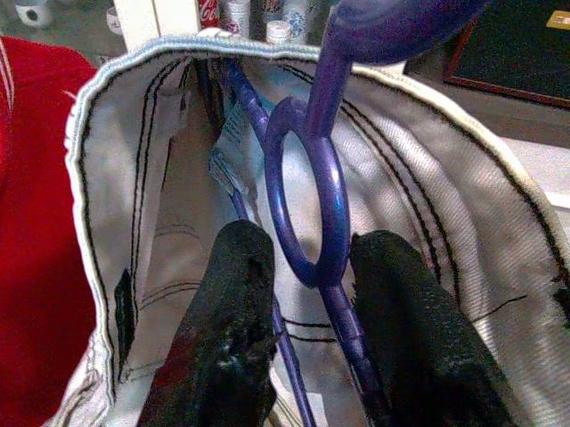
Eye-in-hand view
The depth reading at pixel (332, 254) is 8.3 cm.
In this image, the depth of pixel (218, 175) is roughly 16.4 cm.
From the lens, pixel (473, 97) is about 56.4 cm away.
